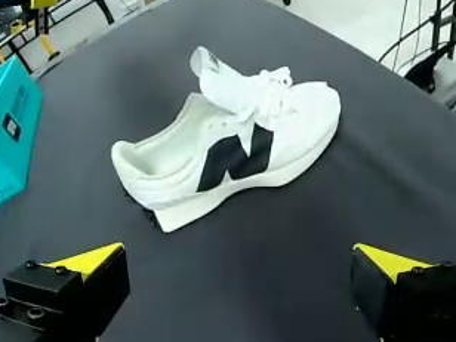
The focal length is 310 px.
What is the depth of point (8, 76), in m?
0.618
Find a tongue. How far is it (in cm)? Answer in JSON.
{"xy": [224, 86], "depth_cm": 31.9}
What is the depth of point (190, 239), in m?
0.358
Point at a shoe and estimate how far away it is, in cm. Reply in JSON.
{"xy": [250, 132], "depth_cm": 34.8}
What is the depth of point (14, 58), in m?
0.683
